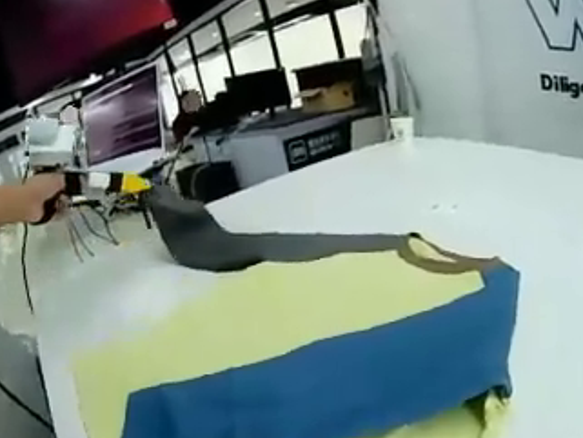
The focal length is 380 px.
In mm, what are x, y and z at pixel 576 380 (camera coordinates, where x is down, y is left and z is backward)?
(110, -235, -227)

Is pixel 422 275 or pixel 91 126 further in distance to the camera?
pixel 91 126

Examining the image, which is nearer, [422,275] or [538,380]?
[538,380]

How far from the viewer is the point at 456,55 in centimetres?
232.7

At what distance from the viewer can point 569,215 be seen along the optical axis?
19.12 inches

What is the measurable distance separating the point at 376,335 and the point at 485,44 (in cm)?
261.7

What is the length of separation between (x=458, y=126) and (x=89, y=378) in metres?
2.73

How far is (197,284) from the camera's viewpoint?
0.45 metres

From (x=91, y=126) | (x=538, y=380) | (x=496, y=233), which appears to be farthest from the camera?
(x=91, y=126)

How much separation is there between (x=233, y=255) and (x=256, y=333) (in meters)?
0.17

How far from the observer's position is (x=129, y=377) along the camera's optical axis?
312 millimetres

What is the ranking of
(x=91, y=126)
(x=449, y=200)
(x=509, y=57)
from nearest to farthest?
(x=449, y=200) < (x=91, y=126) < (x=509, y=57)

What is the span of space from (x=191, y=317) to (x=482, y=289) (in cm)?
30.3

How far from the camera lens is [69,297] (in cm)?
48.7

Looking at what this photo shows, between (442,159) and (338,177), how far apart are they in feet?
0.80

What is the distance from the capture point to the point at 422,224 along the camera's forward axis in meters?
0.51

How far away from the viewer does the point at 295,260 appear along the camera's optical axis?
458mm

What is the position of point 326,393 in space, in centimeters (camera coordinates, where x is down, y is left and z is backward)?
(12.7, -2.8, -26.2)

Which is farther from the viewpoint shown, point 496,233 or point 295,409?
point 496,233

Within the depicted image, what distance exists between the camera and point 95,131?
3.182 ft

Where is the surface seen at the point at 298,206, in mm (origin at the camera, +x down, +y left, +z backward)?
(-21, -12, -629)

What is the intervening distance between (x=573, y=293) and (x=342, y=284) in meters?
0.26

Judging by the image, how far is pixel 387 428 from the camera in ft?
0.74
